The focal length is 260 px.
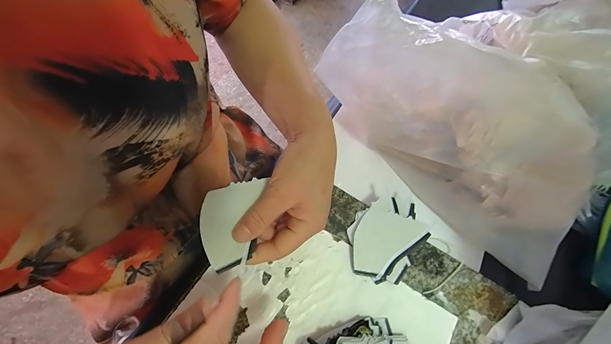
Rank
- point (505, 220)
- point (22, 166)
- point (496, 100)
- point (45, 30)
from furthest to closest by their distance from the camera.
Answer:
point (505, 220)
point (496, 100)
point (22, 166)
point (45, 30)

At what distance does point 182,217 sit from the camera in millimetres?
331

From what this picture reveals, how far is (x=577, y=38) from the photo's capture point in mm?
310

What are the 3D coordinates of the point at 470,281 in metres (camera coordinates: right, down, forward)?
(0.180, 0.119, 0.284)

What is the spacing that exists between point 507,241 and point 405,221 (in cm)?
11.3

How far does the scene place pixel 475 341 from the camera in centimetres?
26.0

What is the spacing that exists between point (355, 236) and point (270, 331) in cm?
13.8

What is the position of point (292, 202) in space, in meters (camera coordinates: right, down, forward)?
(-0.011, 0.027, 0.225)

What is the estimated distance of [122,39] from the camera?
18.0 centimetres

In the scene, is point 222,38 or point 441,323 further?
point 222,38

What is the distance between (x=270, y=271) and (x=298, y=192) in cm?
11.3

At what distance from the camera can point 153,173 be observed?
246 millimetres

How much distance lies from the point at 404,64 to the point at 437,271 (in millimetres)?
221

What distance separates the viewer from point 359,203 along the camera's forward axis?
1.045 ft

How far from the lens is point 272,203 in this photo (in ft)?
0.745

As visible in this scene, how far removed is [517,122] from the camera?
0.254 m

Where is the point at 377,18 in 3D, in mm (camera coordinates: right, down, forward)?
(59, -127, 215)

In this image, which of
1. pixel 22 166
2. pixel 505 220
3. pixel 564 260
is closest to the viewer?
pixel 22 166

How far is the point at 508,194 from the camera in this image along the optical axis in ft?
0.904

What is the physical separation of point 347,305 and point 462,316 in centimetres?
12.0

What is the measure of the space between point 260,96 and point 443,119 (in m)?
0.194

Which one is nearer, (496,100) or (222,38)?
(496,100)

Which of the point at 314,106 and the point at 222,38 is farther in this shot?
the point at 222,38
